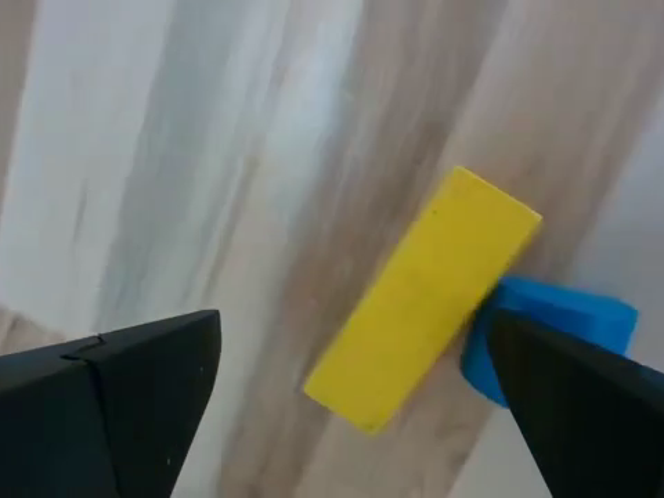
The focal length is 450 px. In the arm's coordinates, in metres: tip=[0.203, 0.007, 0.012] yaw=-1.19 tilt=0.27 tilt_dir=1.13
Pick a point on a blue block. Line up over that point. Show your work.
Blue block: pixel (585, 317)
Going straight down, the gripper lands at: (361, 314)
Gap right in the picture: about 0.055 m
Gap up in the picture: about 0.004 m
Picture right, in the arm's axes = (cos(yaw), sin(yaw)) = (cos(-1.19), sin(-1.19)) = (0.372, -0.928)
Picture up, in the arm's axes = (-sin(yaw), cos(yaw)) = (0.928, 0.372)
Move = gap right * picture right + gap up * picture up = 0.055 * (0.372, -0.928) + 0.004 * (0.928, 0.372) = (0.024, -0.050) m
Goal = tip + move = (0.203, 0.007) + (0.024, -0.050) = (0.227, -0.043) m
Length of the move = sqrt(0.024^2 + (-0.050)^2) = 0.055 m
Already lined up (within 0.02 m)? 0.055 >= 0.02, so no
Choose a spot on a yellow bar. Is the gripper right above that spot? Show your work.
Yellow bar: pixel (423, 299)
Going straight down, the gripper lands at: (361, 314)
Gap right in the picture: about 0.017 m
Gap up in the picture: about 0.005 m
Picture right, in the arm's axes = (cos(yaw), sin(yaw)) = (cos(-1.19), sin(-1.19)) = (0.372, -0.928)
Picture up, in the arm's axes = (-sin(yaw), cos(yaw)) = (0.928, 0.372)
Move = gap right * picture right + gap up * picture up = 0.017 * (0.372, -0.928) + 0.005 * (0.928, 0.372) = (0.011, -0.014) m
Goal = tip + move = (0.203, 0.007) + (0.011, -0.014) = (0.214, -0.007) m
Length of the move = sqrt(0.011^2 + (-0.014)^2) = 0.018 m
Lined up (within 0.02 m)? 0.018 < 0.02, so yes
